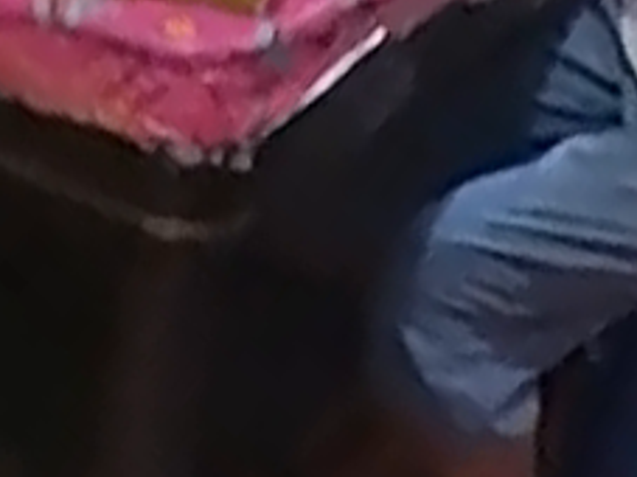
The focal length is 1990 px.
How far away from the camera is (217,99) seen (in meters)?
1.323

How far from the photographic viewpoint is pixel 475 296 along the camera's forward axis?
181.8 cm

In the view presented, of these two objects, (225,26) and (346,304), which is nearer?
(225,26)

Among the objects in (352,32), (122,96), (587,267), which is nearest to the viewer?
(122,96)

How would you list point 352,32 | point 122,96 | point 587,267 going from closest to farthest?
point 122,96 → point 352,32 → point 587,267

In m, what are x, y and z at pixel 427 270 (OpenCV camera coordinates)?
(0.098, 0.029, 1.831)

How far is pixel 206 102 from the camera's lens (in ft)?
4.318

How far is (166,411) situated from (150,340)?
6.9 cm

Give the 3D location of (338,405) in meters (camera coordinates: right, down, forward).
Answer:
(0.018, 0.156, 1.889)

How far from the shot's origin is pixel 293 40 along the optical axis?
4.596 ft

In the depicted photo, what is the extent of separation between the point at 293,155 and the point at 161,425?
47.6cm

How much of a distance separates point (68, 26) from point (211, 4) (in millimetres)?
102

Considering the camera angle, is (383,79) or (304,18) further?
(383,79)

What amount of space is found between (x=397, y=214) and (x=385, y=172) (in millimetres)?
40

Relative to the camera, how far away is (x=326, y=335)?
1894mm

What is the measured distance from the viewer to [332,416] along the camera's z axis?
6.204 feet

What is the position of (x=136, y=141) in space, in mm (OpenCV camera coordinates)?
(-121, -64, 1322)

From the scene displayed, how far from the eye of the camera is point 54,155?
54.90 inches

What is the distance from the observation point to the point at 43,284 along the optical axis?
145.2 centimetres

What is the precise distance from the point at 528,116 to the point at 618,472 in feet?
1.198

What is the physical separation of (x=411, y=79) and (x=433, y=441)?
0.334 meters

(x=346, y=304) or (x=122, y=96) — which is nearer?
(x=122, y=96)

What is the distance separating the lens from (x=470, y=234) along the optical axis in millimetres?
1804
